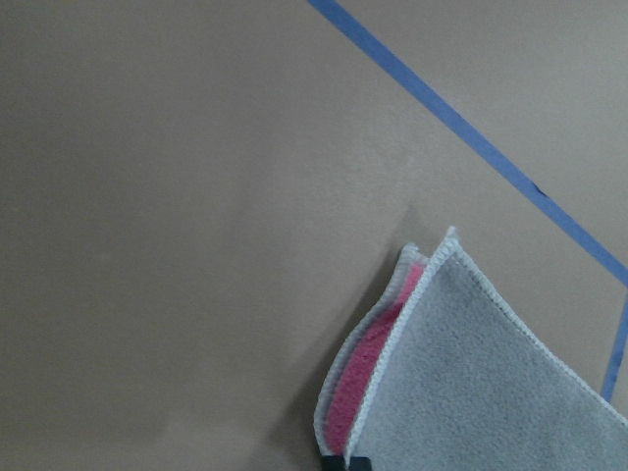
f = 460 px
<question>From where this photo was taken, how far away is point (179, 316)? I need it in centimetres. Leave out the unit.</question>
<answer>16.4</answer>
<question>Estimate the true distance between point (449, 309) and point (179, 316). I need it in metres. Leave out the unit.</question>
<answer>0.119</answer>
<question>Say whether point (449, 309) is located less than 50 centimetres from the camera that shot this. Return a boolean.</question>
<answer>True</answer>
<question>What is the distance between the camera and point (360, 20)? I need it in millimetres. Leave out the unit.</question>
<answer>206</answer>
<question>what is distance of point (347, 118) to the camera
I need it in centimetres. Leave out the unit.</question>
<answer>20.0</answer>
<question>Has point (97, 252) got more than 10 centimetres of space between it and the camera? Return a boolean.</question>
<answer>True</answer>
